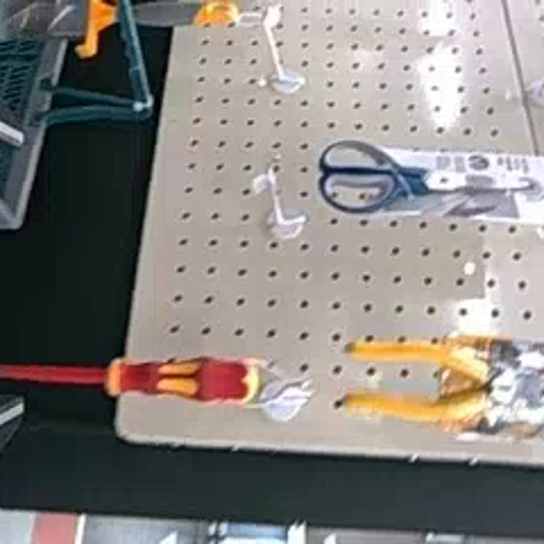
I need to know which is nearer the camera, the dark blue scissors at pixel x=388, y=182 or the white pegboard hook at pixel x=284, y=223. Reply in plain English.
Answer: Comparing the dark blue scissors at pixel x=388, y=182 and the white pegboard hook at pixel x=284, y=223, the smaller distance from the camera belongs to the dark blue scissors.
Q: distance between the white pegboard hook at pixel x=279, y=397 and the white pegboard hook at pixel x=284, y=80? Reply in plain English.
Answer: Going straight from the white pegboard hook at pixel x=279, y=397 to the white pegboard hook at pixel x=284, y=80 covers 345 mm.
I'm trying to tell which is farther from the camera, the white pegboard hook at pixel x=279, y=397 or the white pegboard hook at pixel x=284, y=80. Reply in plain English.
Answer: Between the white pegboard hook at pixel x=279, y=397 and the white pegboard hook at pixel x=284, y=80, the greater distance from the camera belongs to the white pegboard hook at pixel x=284, y=80.
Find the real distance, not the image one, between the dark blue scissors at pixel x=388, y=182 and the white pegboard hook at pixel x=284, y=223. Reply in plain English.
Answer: A straight line from the dark blue scissors at pixel x=388, y=182 to the white pegboard hook at pixel x=284, y=223 would be 110 mm long.
